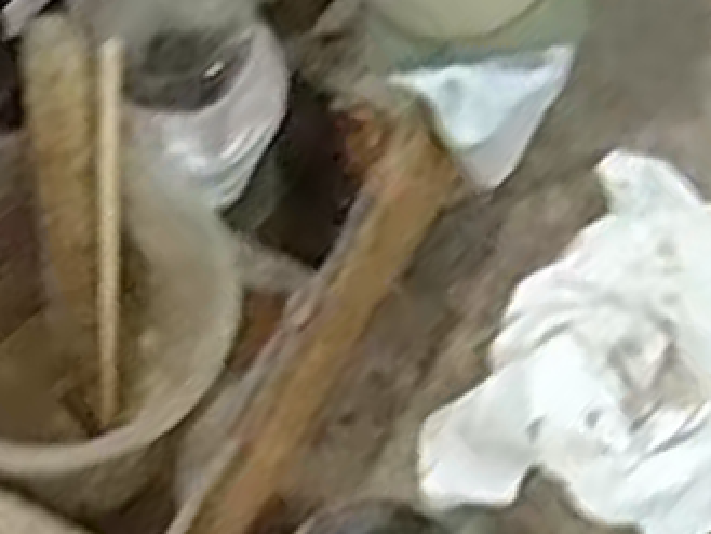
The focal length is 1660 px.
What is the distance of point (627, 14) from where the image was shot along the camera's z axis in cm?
74.6

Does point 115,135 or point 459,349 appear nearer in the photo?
point 115,135

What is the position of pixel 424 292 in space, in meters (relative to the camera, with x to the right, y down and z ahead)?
(0.029, 0.011, 0.698)

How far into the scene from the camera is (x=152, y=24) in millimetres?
558

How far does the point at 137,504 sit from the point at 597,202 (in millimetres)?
234

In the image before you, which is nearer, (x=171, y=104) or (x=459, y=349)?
(x=171, y=104)

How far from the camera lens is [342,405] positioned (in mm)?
694

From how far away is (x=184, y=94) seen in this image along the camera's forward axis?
55.7 centimetres

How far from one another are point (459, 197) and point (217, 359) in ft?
0.705

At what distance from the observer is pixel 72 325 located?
1.907 ft

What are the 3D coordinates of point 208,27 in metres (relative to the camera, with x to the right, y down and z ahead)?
(-0.049, -0.081, 0.558)

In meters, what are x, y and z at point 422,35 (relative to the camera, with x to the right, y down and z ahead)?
(0.024, -0.084, 0.599)

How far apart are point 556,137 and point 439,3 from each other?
145 mm

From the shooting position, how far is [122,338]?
58.6cm

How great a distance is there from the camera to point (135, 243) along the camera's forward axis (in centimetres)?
56.9

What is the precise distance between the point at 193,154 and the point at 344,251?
0.063 metres

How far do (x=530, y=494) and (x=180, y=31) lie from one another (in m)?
0.234

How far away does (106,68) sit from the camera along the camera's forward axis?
526 millimetres

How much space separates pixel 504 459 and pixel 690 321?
0.094 metres

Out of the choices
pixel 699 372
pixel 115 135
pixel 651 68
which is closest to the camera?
pixel 115 135

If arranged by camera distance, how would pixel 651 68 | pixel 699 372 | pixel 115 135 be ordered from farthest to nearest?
pixel 651 68, pixel 699 372, pixel 115 135

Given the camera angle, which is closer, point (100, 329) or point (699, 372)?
point (100, 329)

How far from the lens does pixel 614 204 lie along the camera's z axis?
2.291ft
